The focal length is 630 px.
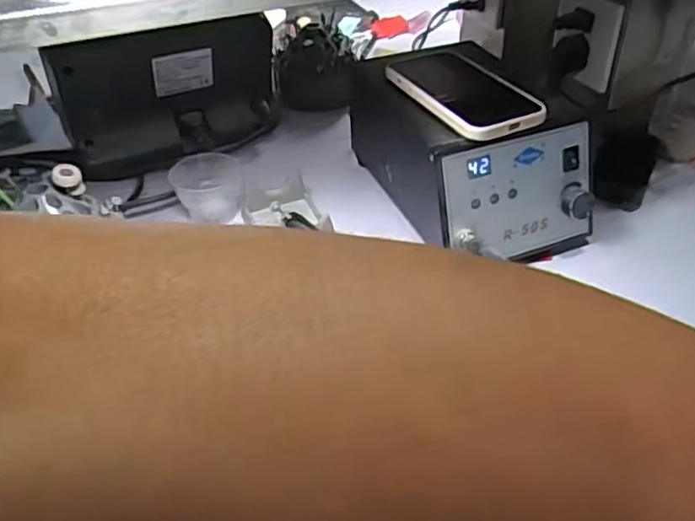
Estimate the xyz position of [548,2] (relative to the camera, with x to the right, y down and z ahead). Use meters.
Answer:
(0.225, -0.289, 0.693)

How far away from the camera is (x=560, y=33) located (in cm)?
65.8

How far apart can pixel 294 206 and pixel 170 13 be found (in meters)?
0.25

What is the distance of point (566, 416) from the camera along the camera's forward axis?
0.325ft

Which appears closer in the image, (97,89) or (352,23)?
(97,89)

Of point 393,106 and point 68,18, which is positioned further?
point 393,106

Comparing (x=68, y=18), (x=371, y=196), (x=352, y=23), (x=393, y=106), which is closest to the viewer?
(x=68, y=18)

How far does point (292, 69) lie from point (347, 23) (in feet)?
0.95

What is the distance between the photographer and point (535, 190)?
0.51 m

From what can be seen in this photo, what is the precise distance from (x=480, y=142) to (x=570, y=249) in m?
0.15

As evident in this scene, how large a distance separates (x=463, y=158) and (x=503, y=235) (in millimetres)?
77

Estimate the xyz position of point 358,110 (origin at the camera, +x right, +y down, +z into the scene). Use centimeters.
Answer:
(1.2, -15.3, 64.1)

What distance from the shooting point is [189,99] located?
0.69 m

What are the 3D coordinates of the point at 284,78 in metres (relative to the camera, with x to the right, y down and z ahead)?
(-0.075, -0.220, 0.766)

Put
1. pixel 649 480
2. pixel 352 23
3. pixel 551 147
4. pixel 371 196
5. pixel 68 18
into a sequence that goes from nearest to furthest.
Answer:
pixel 649 480 < pixel 68 18 < pixel 551 147 < pixel 371 196 < pixel 352 23

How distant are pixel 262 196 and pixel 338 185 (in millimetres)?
89

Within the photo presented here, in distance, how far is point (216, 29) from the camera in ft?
2.11

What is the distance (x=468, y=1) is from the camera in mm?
815

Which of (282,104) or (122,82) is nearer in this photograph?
(122,82)

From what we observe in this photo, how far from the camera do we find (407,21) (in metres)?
1.04

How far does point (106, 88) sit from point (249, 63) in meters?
0.15

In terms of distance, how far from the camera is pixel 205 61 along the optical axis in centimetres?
65.8

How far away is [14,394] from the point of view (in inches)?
3.27
